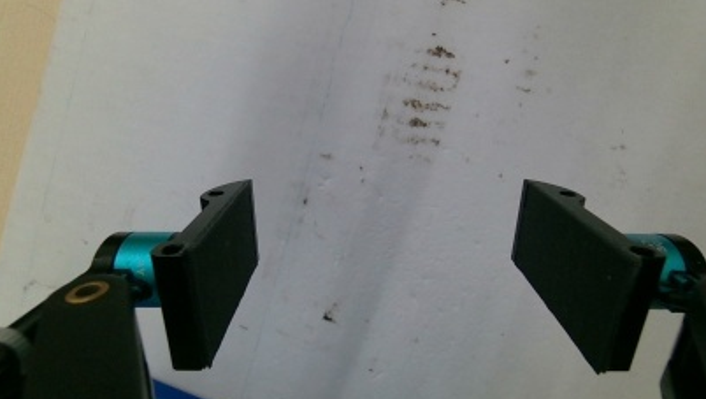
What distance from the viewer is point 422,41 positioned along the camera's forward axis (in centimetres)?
23.3

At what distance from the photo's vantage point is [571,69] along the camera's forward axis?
22.3cm

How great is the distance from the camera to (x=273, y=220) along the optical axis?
24.7 cm

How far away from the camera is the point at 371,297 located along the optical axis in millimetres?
239

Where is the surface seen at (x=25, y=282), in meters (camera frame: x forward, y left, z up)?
(0.270, 0.235, -0.059)

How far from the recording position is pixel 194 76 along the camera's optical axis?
25.2cm

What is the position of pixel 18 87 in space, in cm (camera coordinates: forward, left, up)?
(28.7, 25.6, 8.6)

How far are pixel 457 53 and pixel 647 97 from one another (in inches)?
4.39

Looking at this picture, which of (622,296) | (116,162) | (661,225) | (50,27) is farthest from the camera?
(50,27)

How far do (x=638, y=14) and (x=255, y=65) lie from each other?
0.23 m

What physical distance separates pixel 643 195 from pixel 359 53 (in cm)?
18.9

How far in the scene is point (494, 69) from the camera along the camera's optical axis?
22.8cm

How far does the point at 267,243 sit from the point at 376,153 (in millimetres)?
91

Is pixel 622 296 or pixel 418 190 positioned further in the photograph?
pixel 418 190

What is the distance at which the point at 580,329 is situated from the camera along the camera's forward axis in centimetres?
8.1

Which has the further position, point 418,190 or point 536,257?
point 418,190

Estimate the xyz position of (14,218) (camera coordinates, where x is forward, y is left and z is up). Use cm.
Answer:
(27.1, 24.4, -1.4)

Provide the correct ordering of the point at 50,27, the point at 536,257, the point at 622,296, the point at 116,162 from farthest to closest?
the point at 50,27 > the point at 116,162 > the point at 536,257 > the point at 622,296

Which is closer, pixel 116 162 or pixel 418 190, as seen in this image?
pixel 418 190

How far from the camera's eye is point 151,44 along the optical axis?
255 mm

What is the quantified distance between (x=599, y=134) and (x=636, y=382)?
0.479 ft

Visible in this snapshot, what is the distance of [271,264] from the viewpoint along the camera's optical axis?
0.25 metres

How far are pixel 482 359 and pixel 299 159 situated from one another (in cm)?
16.8
